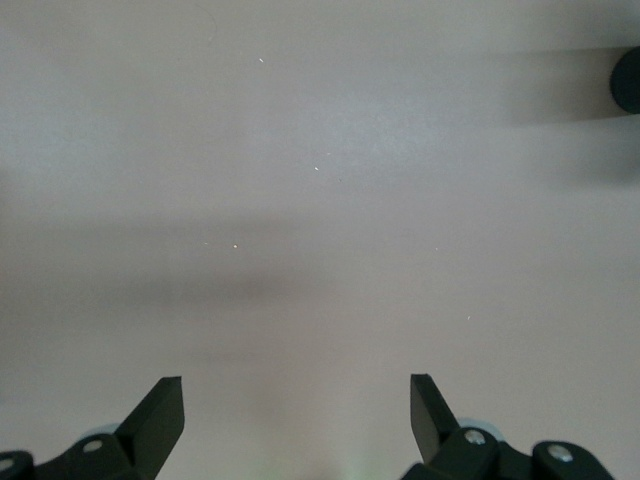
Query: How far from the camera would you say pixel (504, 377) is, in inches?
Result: Maybe 25.1in.
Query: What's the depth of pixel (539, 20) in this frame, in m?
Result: 0.543m, roughly.
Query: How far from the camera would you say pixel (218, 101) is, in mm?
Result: Roughly 559mm.
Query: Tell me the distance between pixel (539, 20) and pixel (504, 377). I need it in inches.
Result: I get 21.5in.
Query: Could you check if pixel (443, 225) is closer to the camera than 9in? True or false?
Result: false
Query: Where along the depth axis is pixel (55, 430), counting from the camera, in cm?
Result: Close to 64.9cm.
